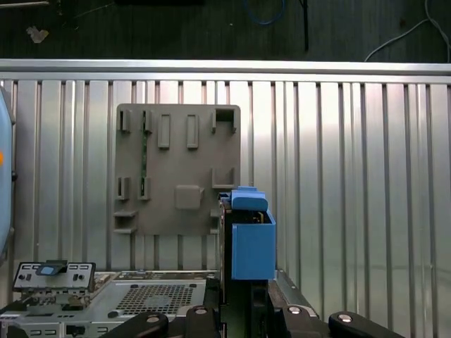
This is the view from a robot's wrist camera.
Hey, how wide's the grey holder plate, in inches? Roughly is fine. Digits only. 8
